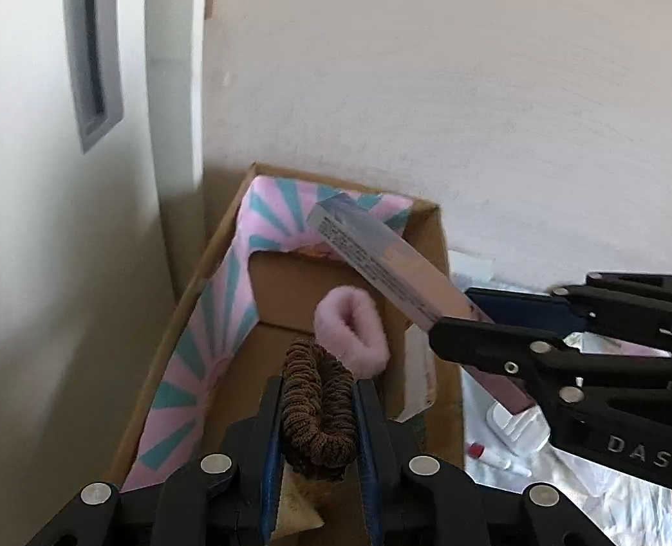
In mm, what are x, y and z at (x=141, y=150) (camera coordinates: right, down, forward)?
(-153, -100, 277)

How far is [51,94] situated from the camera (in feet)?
0.519

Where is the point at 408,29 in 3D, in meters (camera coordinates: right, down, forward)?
(0.056, -0.188, 0.260)

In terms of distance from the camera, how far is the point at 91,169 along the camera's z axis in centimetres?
21.8

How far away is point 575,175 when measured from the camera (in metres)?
0.313

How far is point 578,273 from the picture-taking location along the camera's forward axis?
378mm

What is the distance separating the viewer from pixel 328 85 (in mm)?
299

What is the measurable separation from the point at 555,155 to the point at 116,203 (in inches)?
14.45

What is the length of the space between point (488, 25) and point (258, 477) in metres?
0.320

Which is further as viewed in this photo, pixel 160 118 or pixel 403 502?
pixel 160 118

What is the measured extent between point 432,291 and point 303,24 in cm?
23.1

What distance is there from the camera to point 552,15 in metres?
0.225

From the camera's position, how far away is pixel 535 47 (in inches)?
9.71

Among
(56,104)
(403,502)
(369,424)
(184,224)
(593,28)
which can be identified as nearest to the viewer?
(403,502)

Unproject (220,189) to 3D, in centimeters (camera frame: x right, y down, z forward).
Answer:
(-11.2, -8.3, 37.2)

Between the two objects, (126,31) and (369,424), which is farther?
(126,31)

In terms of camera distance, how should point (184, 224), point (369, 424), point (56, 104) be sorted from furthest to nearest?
1. point (184, 224)
2. point (56, 104)
3. point (369, 424)

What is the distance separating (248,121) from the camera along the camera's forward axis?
12.78 inches

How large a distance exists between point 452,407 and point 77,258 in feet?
0.841

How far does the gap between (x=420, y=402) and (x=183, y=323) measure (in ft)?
0.515

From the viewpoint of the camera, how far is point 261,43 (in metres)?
0.276

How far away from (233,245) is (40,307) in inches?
5.68

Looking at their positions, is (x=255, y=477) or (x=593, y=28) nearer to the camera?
(x=255, y=477)
